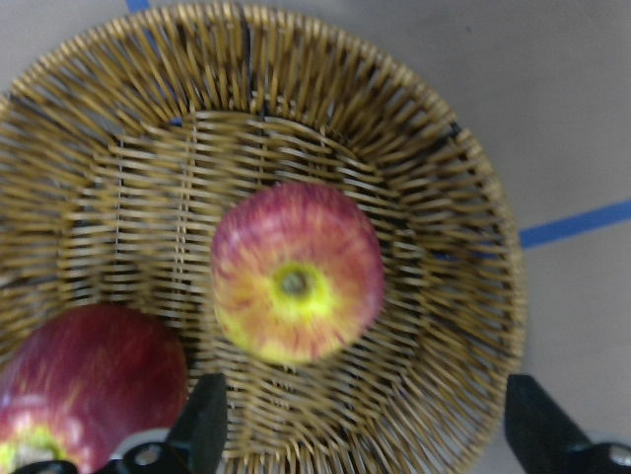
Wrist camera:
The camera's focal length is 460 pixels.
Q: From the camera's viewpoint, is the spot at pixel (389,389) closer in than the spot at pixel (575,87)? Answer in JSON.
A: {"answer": false}
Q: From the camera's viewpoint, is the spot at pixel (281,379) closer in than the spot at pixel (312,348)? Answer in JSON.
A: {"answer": false}
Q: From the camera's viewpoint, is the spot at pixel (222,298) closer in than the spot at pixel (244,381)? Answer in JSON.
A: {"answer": true}
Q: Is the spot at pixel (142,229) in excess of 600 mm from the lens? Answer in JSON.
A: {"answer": false}
